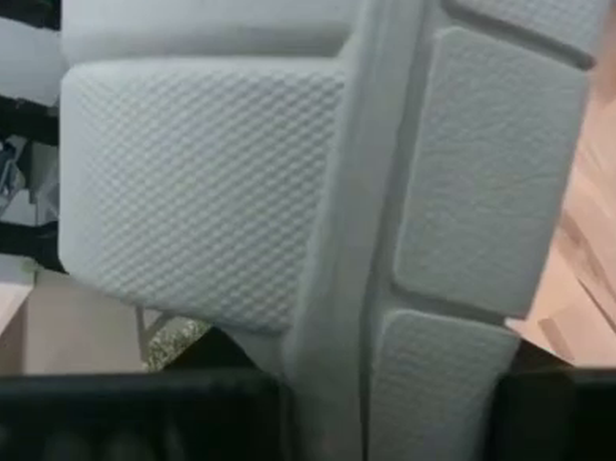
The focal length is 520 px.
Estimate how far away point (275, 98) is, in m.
0.06
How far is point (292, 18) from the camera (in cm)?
6.4
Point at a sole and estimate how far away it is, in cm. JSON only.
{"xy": [313, 193], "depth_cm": 6.4}
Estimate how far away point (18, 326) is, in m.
4.03
